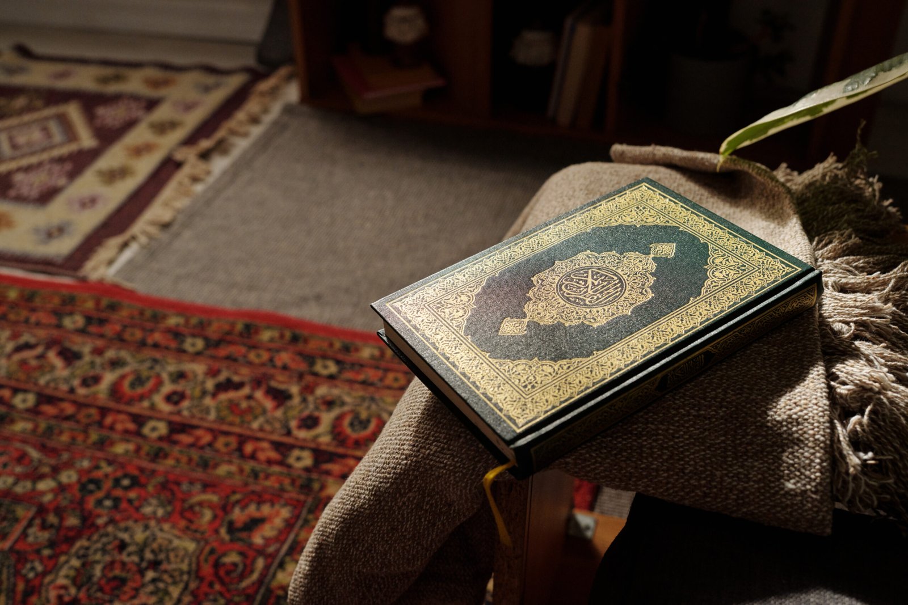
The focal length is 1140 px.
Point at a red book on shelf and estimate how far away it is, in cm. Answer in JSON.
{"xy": [383, 81], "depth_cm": 158.0}
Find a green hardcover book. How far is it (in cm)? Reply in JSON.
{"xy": [590, 317], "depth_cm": 61.8}
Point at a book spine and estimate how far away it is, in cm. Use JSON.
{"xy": [668, 375], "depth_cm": 60.5}
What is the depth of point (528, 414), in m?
0.57
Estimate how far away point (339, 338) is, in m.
1.17
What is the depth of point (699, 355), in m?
0.61
